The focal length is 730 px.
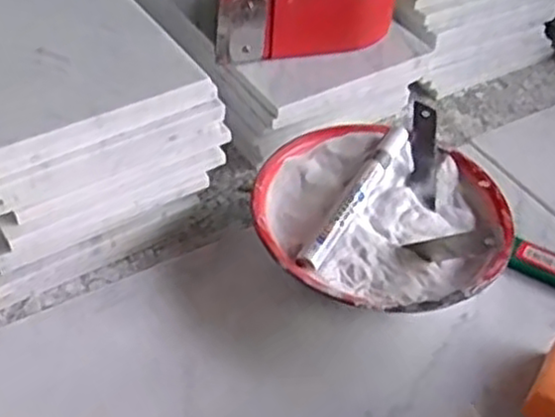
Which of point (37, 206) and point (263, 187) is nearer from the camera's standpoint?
point (37, 206)

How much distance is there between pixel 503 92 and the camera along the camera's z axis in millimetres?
689

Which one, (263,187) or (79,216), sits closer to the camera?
(79,216)

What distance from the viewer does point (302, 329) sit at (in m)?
0.485

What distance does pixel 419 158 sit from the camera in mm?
534

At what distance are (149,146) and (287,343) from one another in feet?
0.509

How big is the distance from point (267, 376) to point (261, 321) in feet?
0.138

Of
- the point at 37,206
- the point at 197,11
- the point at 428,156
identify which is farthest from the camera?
the point at 197,11

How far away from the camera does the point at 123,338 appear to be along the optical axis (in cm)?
46.1

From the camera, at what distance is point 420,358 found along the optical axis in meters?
0.461

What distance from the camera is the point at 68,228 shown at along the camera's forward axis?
449 millimetres

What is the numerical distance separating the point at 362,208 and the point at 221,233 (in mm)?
113

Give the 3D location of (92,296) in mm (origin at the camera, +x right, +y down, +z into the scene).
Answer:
(-124, 59, 486)

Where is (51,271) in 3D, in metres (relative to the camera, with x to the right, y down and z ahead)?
(-0.153, 0.043, 0.487)

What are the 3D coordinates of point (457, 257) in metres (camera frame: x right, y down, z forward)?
(0.114, 0.031, 0.471)

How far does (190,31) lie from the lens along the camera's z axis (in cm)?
60.8

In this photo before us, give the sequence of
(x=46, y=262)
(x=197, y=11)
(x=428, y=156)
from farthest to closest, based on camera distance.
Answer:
(x=197, y=11)
(x=428, y=156)
(x=46, y=262)

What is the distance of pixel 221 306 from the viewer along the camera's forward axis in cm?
49.0

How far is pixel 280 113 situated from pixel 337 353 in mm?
180

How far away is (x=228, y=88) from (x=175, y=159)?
12.4 cm

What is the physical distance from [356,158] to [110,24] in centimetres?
19.8

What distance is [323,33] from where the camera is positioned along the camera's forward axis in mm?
572
